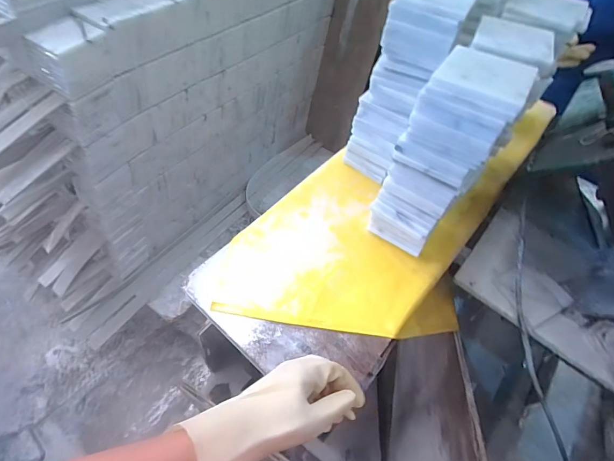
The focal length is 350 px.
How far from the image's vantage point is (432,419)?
79.3cm

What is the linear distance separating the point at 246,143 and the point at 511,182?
86.0 centimetres

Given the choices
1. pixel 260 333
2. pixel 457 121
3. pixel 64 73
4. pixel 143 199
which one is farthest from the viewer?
pixel 143 199

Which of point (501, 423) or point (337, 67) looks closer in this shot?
point (501, 423)

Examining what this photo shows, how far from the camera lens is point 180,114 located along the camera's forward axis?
919 millimetres

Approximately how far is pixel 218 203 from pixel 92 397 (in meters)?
0.758

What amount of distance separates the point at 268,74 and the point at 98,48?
1.921ft

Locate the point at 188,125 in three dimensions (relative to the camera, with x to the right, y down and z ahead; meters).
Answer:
(-0.337, -0.298, 0.971)

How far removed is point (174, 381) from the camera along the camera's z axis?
116.9 centimetres

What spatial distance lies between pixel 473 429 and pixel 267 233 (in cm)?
50.5

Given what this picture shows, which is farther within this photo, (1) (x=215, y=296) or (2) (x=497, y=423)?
(2) (x=497, y=423)

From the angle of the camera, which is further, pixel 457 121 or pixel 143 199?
pixel 143 199

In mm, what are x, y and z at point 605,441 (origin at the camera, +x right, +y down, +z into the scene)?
(1002, 705, 1230)

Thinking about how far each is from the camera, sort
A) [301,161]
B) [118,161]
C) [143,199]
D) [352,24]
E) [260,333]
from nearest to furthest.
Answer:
[260,333], [118,161], [143,199], [352,24], [301,161]

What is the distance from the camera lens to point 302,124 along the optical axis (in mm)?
1521

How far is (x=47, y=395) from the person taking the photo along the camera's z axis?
1127 mm

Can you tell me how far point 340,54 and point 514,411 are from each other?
1.278 meters

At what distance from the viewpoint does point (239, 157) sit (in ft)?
4.179

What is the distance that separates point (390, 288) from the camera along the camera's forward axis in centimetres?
58.7

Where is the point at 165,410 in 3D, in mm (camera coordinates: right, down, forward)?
(-451, 566, 1123)

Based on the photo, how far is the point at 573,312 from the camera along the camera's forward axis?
0.647 m

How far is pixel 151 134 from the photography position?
879mm

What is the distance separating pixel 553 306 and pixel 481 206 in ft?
0.727
